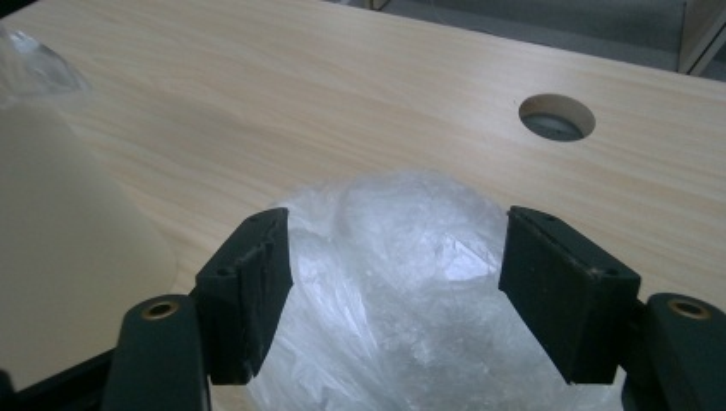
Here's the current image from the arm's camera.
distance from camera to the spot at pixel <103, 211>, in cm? Approximately 14.7 centimetres.
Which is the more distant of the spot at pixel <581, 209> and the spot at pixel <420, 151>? The spot at pixel <420, 151>, it's more distant.
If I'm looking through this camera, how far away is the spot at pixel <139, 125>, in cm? About 27.8 centimetres.
